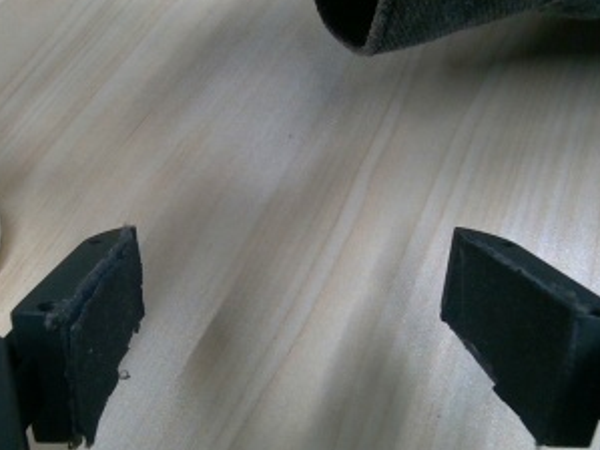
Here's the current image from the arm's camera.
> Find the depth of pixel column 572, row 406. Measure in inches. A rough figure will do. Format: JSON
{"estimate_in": 3}
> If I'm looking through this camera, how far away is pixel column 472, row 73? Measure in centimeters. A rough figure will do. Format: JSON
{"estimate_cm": 17}
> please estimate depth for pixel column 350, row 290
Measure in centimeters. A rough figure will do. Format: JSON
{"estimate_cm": 13}
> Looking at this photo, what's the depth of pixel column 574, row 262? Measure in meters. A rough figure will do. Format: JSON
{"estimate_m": 0.14}
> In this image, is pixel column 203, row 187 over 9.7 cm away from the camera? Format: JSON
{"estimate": true}
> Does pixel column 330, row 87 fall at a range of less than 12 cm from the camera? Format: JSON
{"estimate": false}
